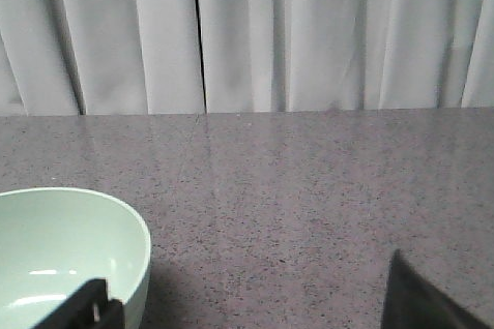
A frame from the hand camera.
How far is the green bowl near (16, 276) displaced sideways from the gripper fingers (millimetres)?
191 left
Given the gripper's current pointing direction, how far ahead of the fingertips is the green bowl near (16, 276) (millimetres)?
268
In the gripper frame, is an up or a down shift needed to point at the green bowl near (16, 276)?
down
